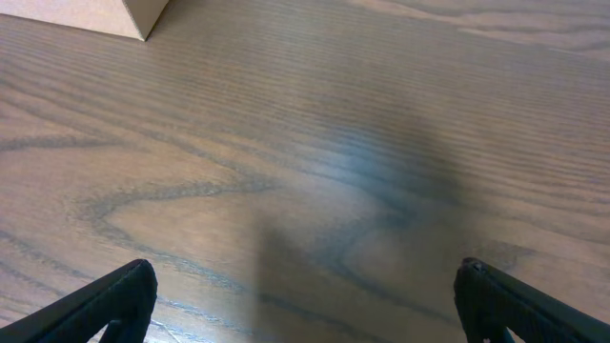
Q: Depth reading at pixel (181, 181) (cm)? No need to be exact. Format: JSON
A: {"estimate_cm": 19}
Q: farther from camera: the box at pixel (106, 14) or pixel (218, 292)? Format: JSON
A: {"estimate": "box at pixel (106, 14)"}
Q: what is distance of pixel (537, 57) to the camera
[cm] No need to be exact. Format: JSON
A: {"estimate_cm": 25}
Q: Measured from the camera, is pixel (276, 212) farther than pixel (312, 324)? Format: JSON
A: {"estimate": true}
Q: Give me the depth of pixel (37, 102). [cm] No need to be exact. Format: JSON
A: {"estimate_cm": 21}
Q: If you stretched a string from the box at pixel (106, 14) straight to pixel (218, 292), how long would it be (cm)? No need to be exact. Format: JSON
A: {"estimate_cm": 21}
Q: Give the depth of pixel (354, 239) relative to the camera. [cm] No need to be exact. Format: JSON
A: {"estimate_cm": 18}
